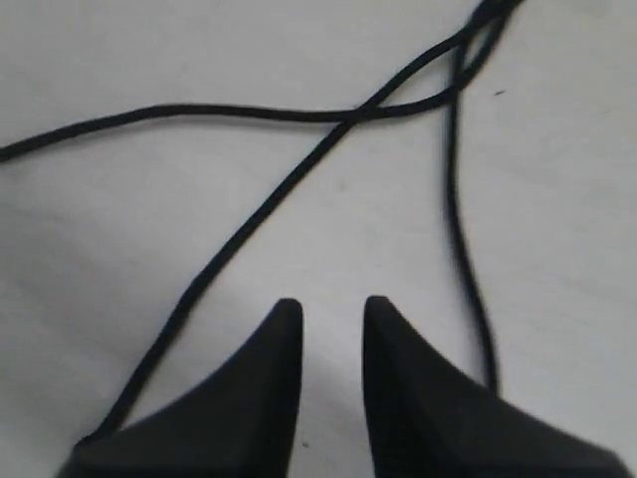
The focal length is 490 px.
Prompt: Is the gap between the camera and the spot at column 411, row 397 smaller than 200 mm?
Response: Yes.

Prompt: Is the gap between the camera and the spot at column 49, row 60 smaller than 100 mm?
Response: No.

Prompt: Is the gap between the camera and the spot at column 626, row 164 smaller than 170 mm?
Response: No.

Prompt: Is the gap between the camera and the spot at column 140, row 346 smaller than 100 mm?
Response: No.

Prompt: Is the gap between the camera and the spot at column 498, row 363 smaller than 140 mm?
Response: No.

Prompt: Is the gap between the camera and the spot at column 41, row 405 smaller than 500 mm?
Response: Yes.

